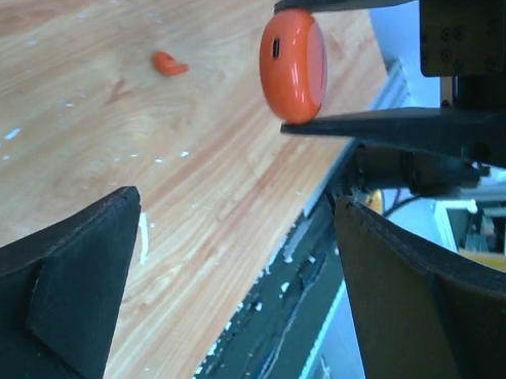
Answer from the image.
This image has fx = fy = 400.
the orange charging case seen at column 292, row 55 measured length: 47 mm
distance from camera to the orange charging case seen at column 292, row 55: 155 mm
